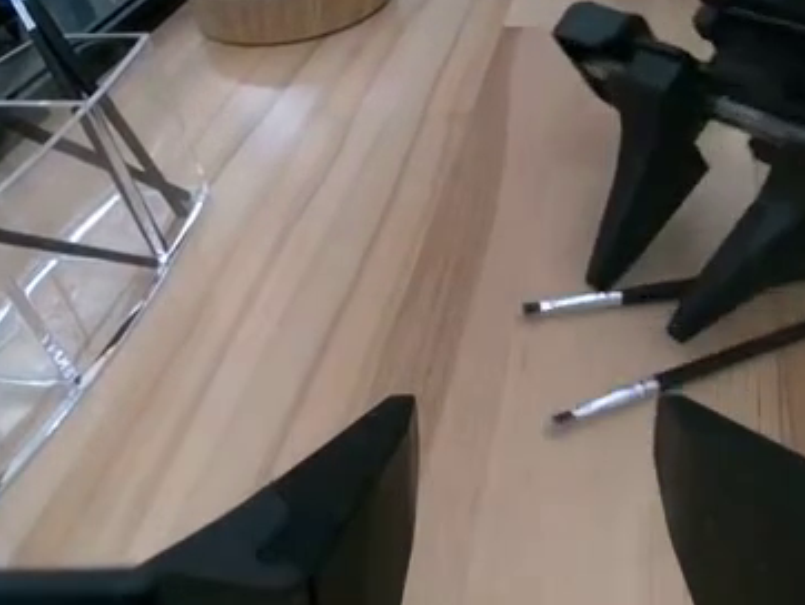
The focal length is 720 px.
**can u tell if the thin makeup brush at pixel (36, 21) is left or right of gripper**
Left

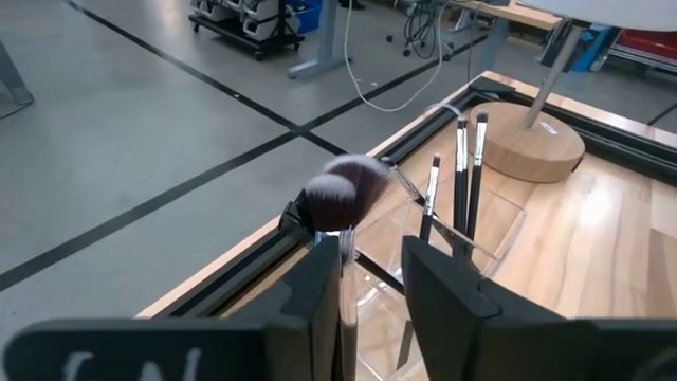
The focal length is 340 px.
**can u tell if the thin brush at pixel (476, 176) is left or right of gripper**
Right

